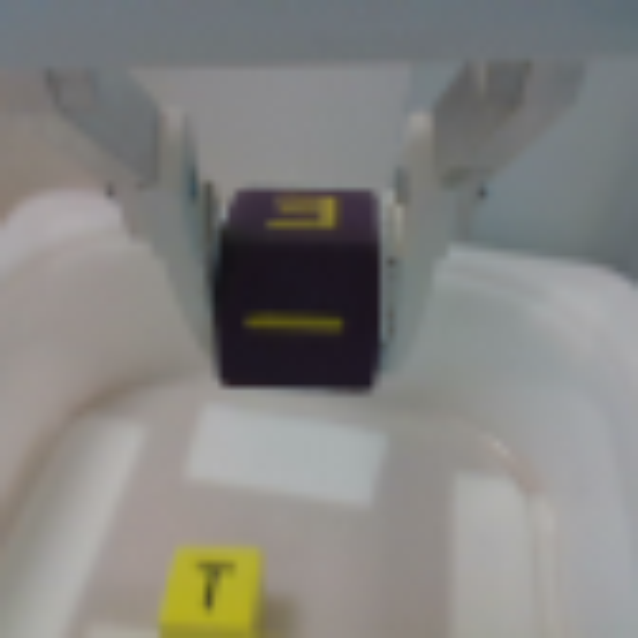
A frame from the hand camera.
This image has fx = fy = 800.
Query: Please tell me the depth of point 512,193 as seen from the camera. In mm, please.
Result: About 961 millimeters.
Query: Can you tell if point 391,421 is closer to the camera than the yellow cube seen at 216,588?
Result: Nope.
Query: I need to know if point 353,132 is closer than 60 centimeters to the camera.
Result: Yep.
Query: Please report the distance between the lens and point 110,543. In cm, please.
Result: About 35.7 centimeters.
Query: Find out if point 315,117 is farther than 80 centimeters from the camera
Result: Nope.
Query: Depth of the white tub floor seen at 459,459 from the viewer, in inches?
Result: About 16.1 inches.
